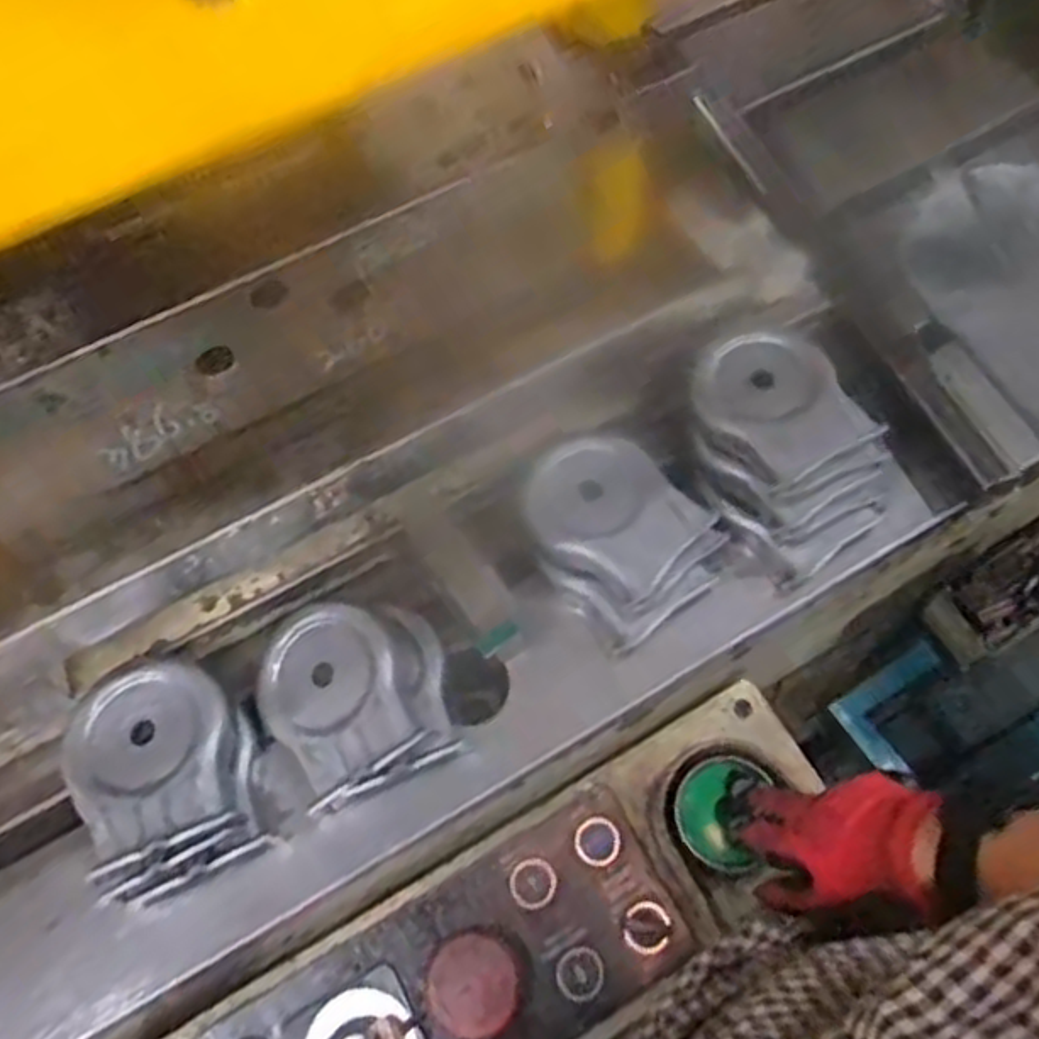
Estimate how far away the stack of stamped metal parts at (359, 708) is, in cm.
64.9
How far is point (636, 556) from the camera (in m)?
0.661
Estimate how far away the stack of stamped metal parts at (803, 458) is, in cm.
70.0
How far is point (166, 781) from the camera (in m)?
0.589
